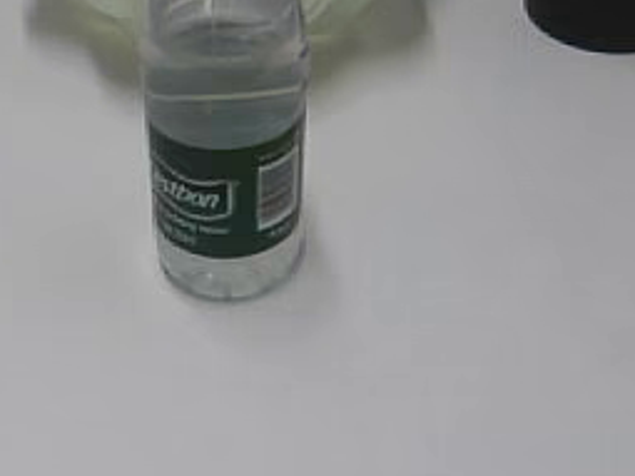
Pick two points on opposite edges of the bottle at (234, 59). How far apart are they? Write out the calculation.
Actual size ≈ 5.6 cm
Edges: (143, 59), (307, 59)
Size in pixels = 307 - 143 = 164 px
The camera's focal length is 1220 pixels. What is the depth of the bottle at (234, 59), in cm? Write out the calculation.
Depth = focal length × actual size / size in pixels = 1220 × 5.6 / 164 = 41.7 cm
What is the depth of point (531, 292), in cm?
47.8
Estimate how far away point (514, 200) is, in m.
0.512
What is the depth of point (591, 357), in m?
0.455
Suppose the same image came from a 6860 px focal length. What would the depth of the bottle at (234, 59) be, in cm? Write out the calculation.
Depth = focal length × actual size / size in pixels = 6860 × 5.6 / 164 = 234.2 cm
